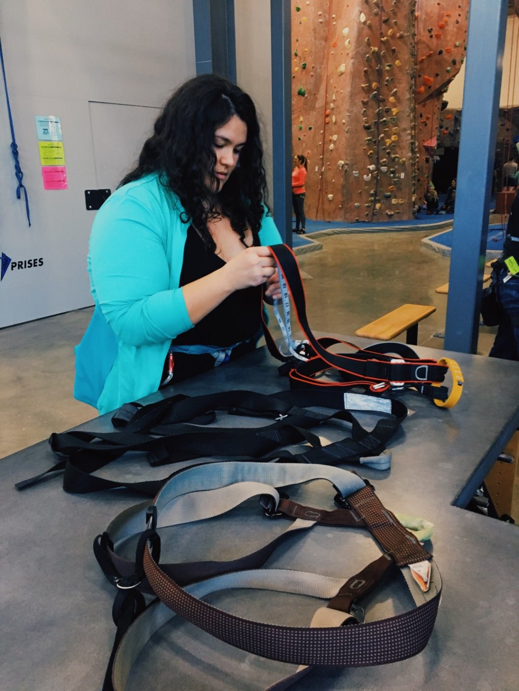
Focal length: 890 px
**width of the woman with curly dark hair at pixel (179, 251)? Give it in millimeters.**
430 millimeters

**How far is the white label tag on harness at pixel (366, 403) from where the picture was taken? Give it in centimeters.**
170 centimeters

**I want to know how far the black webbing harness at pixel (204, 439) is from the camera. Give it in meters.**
1.54 meters

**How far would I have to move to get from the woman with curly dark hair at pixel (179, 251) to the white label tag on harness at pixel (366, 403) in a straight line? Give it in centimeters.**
57 centimeters

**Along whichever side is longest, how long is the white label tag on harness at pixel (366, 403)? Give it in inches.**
4 inches

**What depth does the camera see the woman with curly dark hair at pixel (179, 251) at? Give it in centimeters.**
198 centimeters

